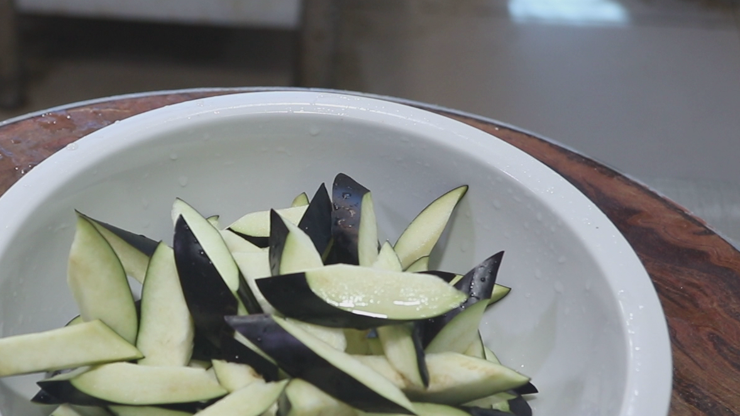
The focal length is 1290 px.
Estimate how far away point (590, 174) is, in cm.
58.5
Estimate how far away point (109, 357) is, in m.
0.444
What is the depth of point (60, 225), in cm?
48.6
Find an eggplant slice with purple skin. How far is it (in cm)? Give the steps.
Location: (360, 296)
Edges: (261, 293), (466, 298)
Span in pixels = sqrt((466 - 261)^2 + (298 - 293)^2) = 205 px
True span: about 7.1 cm
Distance = focal length * true span / span in pixels = 1290 * 7.1 / 205 = 44.7 cm
